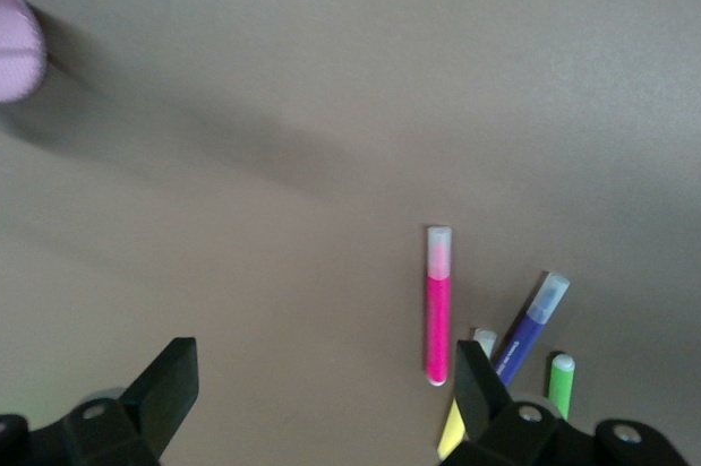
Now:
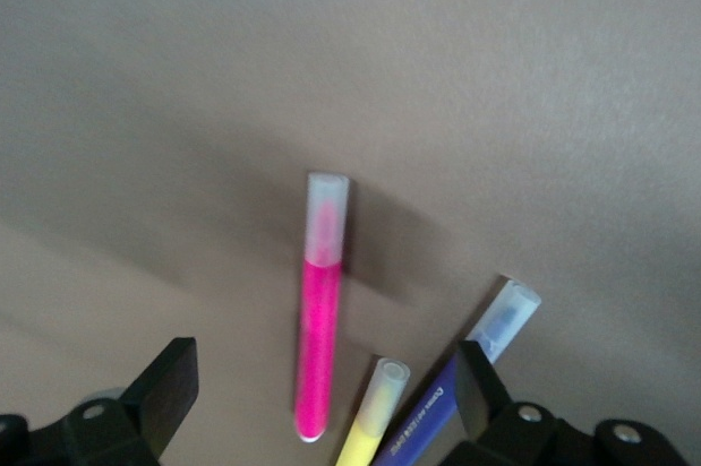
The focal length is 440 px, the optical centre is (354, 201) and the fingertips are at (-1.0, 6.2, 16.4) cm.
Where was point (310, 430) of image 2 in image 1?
[438, 377]
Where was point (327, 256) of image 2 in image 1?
[442, 273]
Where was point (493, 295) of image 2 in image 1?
[540, 283]
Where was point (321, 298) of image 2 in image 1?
[440, 297]
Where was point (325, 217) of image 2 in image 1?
[439, 252]
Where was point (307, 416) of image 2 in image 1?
[435, 369]
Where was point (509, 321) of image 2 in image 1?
[552, 297]
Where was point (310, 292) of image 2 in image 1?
[434, 294]
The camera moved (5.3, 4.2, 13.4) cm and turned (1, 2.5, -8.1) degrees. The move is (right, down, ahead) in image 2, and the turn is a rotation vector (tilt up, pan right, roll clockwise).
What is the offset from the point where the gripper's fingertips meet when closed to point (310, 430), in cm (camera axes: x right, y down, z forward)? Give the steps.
Match in image 1: (438, 377)
Lens distortion: small
Corrected for the turn = (438, 377) rotated by (-1, -2.5, 8.1) degrees = (393, 394)
Disparity in x = 393 - 310 = 83 px
Pixels from centre = 393 - 354 = 39 px
Depth = (focal length * move right - pixels from centre * move ahead) / disparity = (440 * 5.3 - 39 * 13.4) / 83 = (2332 - 522.6) / 83 = 1809.4 / 83 = 21.8 cm
Right of the camera = (x - centre x) * depth / focal length = (310 - 354) * 21.8 / 440 = -2.2 cm
Down from the camera = (y - centre y) * depth / focal length = (430 - 201) * 21.8 / 440 = 11.3 cm
From the fingertips = (right, down, depth) - fingertips = (-2.2, 11.3, 21.8) - (-1.0, 6.2, 16.4) = (-1.2, 5.1, 5.4) cm
Between the fingers? no
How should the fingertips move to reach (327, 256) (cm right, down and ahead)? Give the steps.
Match in image 1: (442, 273)
Lens distortion: small
Corrected for the turn = (442, 273) rotated by (-1, -2.5, 8.1) degrees = (411, 291)
Disparity in x = 411 - 327 = 84 px
Pixels from centre = 411 - 354 = 57 px
Depth = (focal length * move right - pixels from centre * move ahead) / disparity = (440 * 5.3 - 57 * 13.4) / 84 = (2332 - 763.8) / 84 = 1568.2 / 84 = 18.7 cm
Right of the camera = (x - centre x) * depth / focal length = (327 - 354) * 18.7 / 440 = -1.1 cm
Down from the camera = (y - centre y) * depth / focal length = (256 - 201) * 18.7 / 440 = 2.3 cm
From the fingertips = (right, down, depth) - fingertips = (-1.1, 2.3, 18.7) - (-1.0, 6.2, 16.4) = (-0.1, -3.9, 2.3) cm
Between the fingers? no
